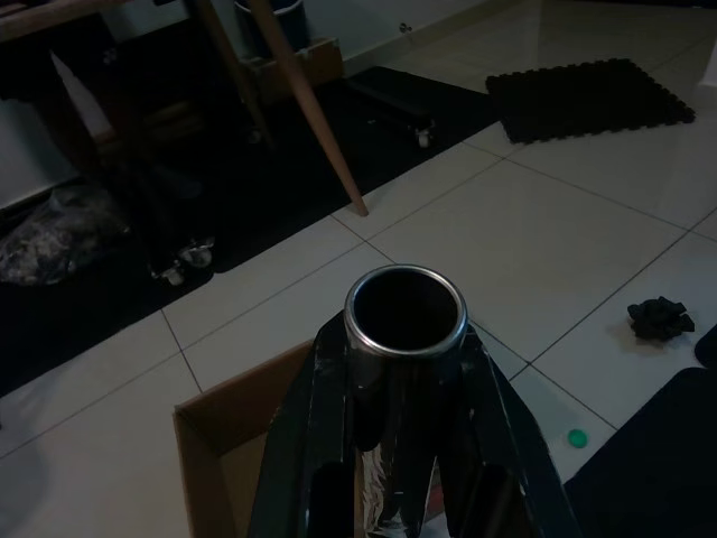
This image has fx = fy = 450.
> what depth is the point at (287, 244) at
about 1119 millimetres
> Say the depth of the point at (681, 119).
about 1157 millimetres
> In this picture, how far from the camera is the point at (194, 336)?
about 958 millimetres
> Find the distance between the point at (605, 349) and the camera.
about 743 millimetres
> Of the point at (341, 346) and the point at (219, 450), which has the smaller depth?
the point at (341, 346)
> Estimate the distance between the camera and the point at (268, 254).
about 1109 millimetres
